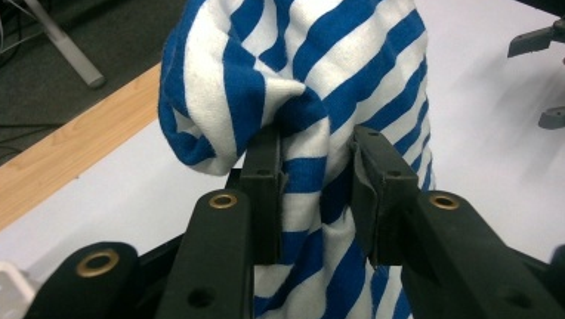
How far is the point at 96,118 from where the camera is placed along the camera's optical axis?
42.1 cm

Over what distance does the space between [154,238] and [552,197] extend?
0.40 metres

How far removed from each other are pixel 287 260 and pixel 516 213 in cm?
31.7

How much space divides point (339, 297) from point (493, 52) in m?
0.46

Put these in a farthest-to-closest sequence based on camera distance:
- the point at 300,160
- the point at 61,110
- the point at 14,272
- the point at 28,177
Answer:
1. the point at 61,110
2. the point at 28,177
3. the point at 14,272
4. the point at 300,160

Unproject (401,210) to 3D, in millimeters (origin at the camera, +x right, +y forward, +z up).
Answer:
(29, 77, -12)

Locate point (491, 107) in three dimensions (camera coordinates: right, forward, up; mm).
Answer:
(250, 375, 63)

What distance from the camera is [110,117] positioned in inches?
16.57

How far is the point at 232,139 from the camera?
0.309 feet

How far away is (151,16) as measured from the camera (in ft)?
5.15

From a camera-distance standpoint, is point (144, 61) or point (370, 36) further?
point (144, 61)

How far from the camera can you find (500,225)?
30.2 centimetres

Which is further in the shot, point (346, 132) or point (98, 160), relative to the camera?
point (98, 160)

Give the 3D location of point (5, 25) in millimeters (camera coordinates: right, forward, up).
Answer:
(-1325, 1576, 640)

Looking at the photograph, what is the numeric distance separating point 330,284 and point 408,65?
0.263 feet

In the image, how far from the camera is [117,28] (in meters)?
1.54

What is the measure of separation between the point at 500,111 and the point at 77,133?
1.701 ft

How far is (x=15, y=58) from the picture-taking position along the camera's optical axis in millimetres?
1474

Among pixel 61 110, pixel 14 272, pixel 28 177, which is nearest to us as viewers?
pixel 14 272

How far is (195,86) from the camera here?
8.7 cm

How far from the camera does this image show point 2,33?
151.5 centimetres

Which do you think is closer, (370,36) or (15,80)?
(370,36)

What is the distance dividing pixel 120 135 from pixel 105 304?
0.40 metres
